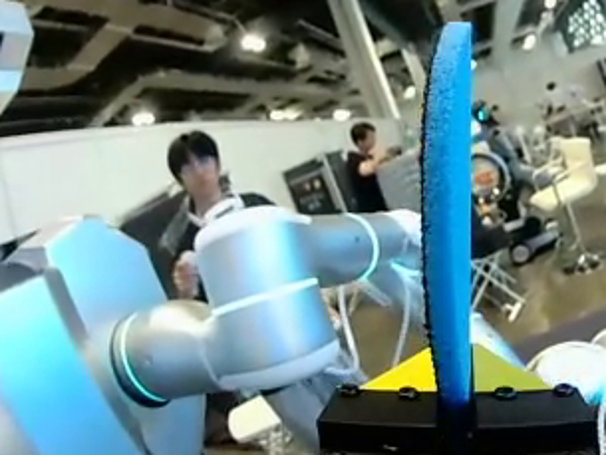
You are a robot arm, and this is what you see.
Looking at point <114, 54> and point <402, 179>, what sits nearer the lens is point <402, 179>.
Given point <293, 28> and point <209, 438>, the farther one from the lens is point <293, 28>.
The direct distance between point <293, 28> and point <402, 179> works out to 4.33 m.
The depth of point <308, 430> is 1.45 m.
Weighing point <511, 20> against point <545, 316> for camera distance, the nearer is point <545, 316>.
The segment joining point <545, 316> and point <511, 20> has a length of 6.04 m.
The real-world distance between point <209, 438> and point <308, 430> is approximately 1.80 m.
